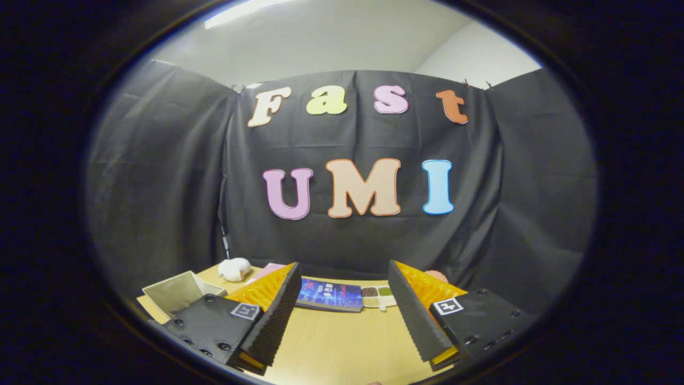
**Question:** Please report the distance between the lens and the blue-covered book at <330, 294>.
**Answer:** Depth: 22.1 inches.

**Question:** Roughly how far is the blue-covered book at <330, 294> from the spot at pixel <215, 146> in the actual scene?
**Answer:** Roughly 48.7 inches in a straight line.

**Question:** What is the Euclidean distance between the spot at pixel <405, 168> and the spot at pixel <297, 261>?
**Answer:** That's roughly 33.4 inches.

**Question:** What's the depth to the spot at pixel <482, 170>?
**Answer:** That's 30.6 inches.

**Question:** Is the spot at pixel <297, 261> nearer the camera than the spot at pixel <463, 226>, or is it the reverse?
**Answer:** Pretty sure it's the spot at pixel <463, 226>.

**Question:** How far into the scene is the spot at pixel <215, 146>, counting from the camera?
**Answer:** Maybe 35.7 inches.

